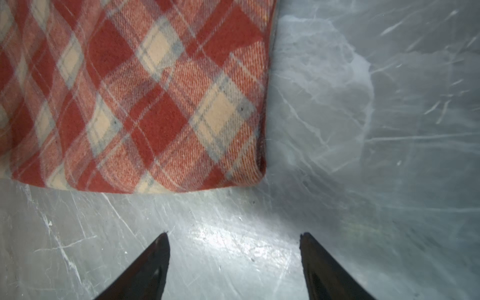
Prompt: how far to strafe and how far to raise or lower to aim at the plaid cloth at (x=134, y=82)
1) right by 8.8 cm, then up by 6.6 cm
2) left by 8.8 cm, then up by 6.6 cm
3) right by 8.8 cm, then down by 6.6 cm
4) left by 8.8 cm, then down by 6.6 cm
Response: 2

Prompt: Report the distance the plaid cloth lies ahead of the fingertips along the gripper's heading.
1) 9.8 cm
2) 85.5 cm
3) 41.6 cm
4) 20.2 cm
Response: 1

